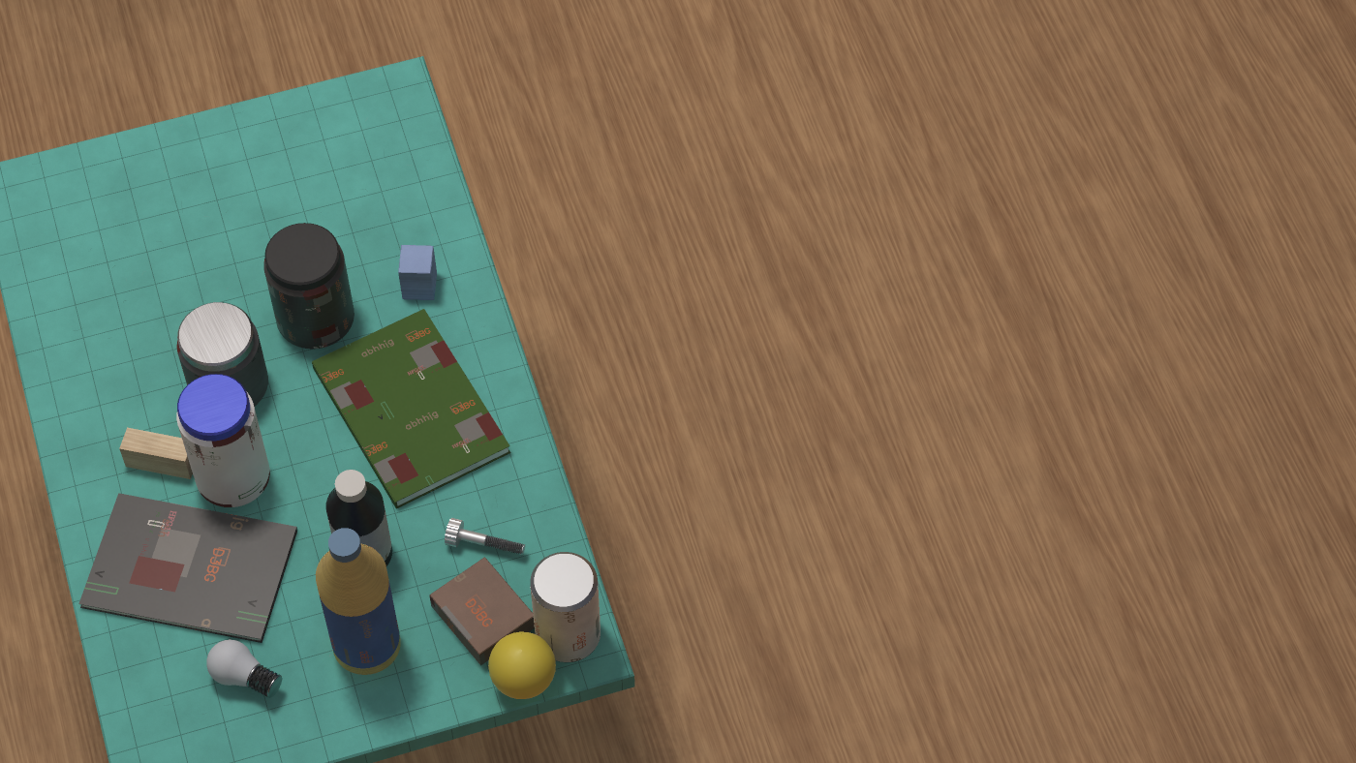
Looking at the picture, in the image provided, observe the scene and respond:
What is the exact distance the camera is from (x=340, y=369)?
296.1cm

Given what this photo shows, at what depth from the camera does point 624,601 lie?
11.681 feet

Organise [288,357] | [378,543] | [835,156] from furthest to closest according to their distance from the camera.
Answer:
[835,156] → [288,357] → [378,543]

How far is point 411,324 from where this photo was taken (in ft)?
9.809

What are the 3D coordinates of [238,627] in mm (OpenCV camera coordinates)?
(-444, 249, 2810)

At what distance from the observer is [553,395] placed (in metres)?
3.719

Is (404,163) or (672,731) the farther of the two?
(672,731)

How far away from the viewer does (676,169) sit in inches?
153.93

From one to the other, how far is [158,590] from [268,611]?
0.383 feet

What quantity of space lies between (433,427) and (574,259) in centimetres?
94.1

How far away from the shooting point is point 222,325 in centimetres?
288.2

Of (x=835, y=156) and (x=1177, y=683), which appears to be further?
(x=835, y=156)

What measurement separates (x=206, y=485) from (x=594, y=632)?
1.421 feet

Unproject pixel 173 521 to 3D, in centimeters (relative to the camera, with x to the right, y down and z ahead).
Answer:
(-52.1, 14.5, 287.3)

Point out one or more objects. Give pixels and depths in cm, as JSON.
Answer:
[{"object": "box", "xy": [481, 609], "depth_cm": 280.0}, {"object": "book", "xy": [189, 567], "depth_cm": 284.5}]

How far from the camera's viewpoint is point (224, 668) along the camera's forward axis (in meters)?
2.753

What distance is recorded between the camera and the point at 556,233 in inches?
151.73

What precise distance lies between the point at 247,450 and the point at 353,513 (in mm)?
142
